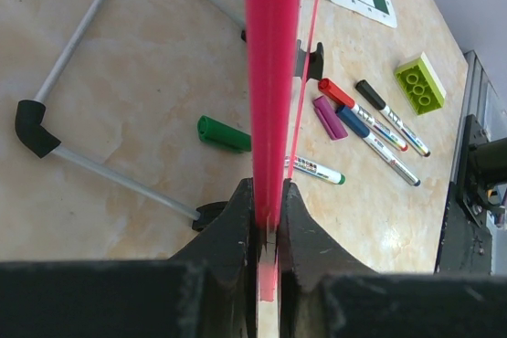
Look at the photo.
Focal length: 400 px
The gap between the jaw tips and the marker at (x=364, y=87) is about 27.6 centimeters.
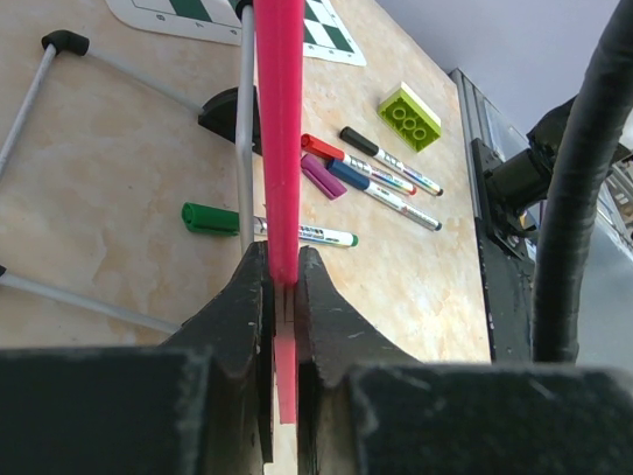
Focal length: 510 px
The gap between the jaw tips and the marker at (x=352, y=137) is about 30.9 centimeters.
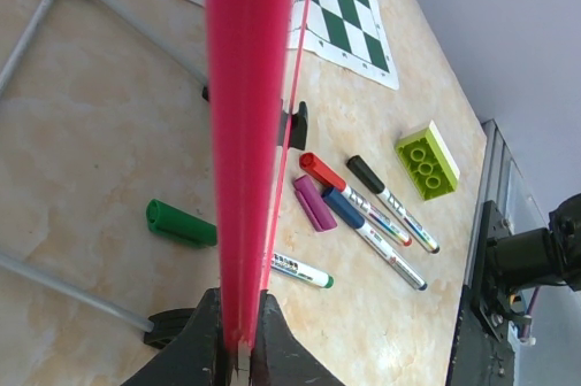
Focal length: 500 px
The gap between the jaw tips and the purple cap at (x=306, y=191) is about 20.1 centimeters.
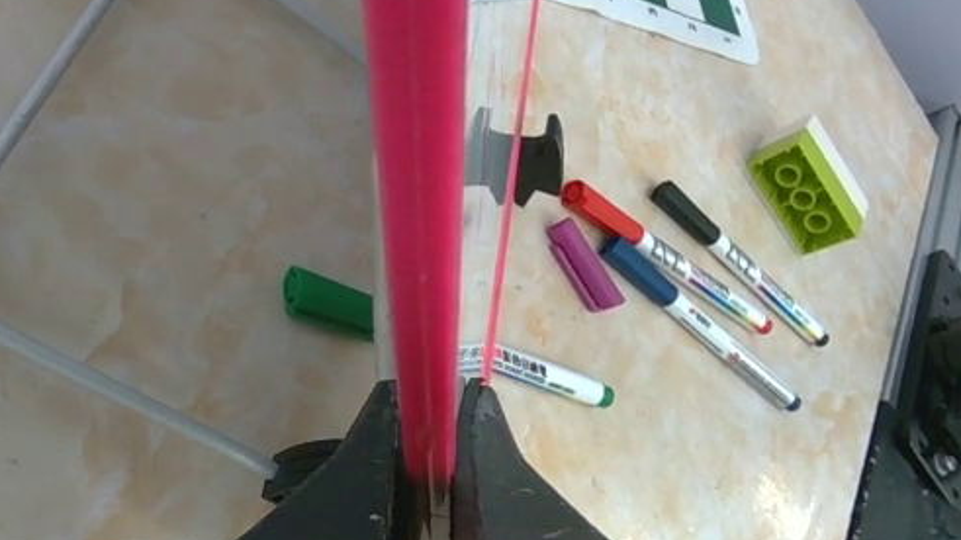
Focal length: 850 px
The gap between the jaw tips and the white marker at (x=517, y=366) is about 15.2 centimeters.
